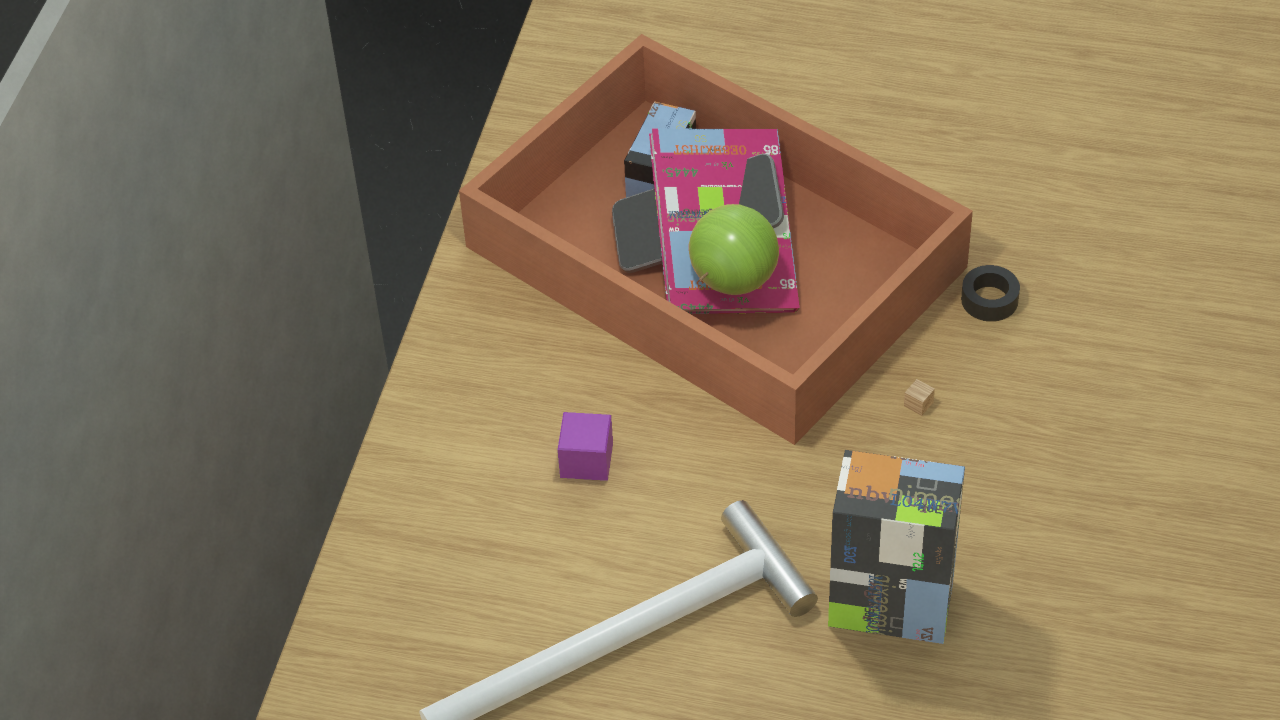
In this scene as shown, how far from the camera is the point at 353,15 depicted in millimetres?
3949

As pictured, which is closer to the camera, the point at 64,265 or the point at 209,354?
the point at 64,265

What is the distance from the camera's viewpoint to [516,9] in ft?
12.942

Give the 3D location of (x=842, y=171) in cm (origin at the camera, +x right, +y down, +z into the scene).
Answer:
(18.5, -17.2, 232.5)

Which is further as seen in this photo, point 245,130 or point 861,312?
point 245,130

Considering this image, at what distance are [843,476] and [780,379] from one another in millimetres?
189

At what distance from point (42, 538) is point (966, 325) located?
0.866m

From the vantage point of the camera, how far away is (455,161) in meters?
3.736

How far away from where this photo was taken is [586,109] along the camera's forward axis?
238.1 centimetres

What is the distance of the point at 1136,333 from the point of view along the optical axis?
7.400ft

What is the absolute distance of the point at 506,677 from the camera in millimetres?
2015

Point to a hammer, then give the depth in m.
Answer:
[643, 618], 2.049 m

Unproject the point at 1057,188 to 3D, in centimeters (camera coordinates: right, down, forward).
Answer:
(38.9, -16.0, 237.3)

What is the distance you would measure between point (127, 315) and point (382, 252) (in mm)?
1176

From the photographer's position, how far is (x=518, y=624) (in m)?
2.078

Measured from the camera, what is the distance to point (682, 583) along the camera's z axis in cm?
207.2

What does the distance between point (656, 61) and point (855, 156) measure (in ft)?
0.756

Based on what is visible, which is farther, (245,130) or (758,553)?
(245,130)
